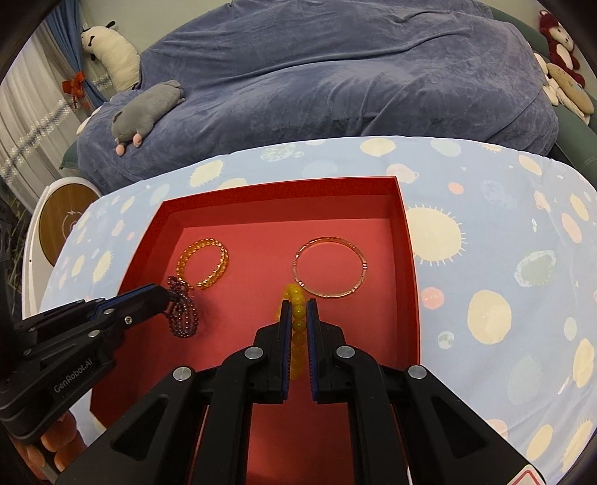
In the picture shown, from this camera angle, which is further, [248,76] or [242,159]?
[248,76]

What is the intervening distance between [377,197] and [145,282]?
236mm

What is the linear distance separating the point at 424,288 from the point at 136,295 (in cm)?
20.3

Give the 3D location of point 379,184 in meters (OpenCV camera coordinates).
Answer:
(0.063, -0.052, 0.170)

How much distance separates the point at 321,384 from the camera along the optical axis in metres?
0.07

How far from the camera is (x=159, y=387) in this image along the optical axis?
5.6 cm

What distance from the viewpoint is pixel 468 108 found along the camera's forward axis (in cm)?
47.9

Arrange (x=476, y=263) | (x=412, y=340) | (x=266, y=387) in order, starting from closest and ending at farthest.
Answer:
(x=266, y=387) → (x=412, y=340) → (x=476, y=263)

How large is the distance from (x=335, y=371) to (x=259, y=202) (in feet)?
0.56

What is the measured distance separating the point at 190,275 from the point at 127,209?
26.8cm

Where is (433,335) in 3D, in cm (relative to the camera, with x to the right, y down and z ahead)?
(9.6, 6.1, 13.8)

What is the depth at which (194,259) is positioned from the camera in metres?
0.23

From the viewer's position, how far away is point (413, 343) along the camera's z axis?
0.10 metres

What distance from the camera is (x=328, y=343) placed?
8.7 cm

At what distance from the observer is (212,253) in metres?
0.23

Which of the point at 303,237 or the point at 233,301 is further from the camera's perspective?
the point at 303,237

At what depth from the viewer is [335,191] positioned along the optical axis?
185 mm
